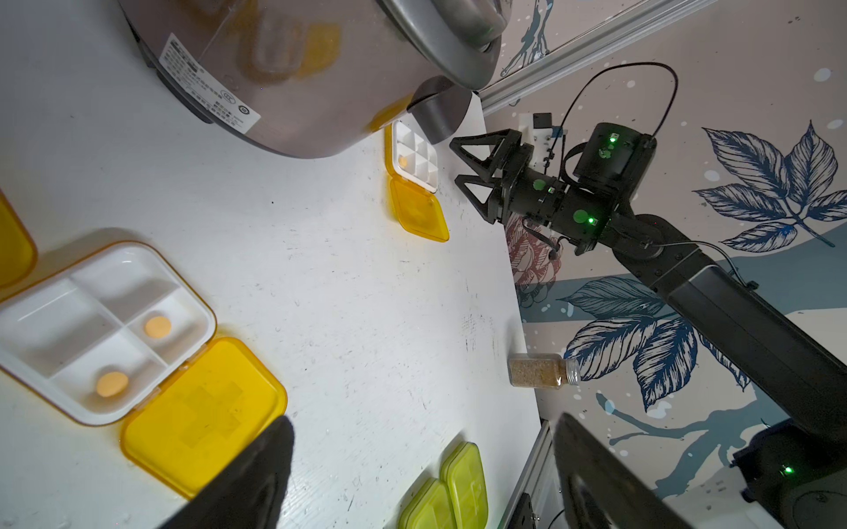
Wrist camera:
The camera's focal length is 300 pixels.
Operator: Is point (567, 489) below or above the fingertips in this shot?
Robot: below
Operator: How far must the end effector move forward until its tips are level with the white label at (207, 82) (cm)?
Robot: approx. 12.4 centimeters
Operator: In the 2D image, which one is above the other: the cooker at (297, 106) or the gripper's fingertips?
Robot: the cooker at (297, 106)
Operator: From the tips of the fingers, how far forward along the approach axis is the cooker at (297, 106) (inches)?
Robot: approx. 5.1 inches
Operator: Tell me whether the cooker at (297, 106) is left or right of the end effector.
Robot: left
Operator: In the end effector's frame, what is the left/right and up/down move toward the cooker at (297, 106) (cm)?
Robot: left: 7.2 centimeters and up: 8.4 centimeters
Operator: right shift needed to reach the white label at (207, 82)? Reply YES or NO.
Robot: NO
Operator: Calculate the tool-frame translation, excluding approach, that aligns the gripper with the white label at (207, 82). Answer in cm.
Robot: left: 11.7 centimeters and up: 9.5 centimeters
